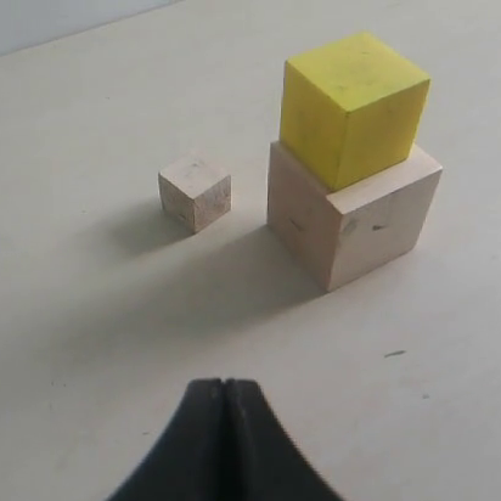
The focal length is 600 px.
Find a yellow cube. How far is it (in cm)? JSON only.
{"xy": [353, 102], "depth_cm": 32.9}
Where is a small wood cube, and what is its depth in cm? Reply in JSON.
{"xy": [193, 187], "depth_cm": 43.5}
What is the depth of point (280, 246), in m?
0.449
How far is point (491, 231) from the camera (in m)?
0.452
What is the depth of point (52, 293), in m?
0.427
